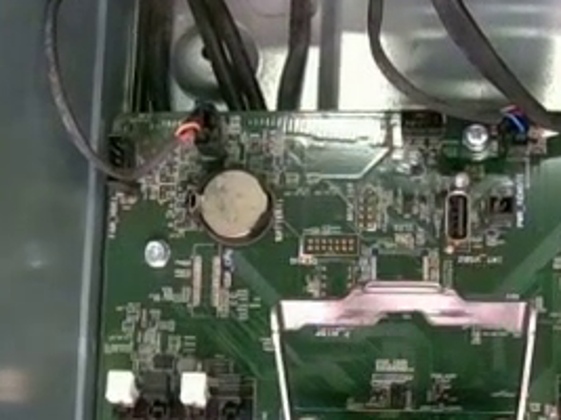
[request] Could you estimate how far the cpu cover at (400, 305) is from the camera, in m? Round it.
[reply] 0.23
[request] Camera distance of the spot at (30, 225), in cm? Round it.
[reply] 22
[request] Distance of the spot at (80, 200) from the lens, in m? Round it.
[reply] 0.25
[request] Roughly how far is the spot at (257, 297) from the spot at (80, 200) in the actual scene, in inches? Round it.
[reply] 2
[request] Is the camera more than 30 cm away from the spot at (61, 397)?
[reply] no
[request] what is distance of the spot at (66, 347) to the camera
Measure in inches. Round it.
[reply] 9
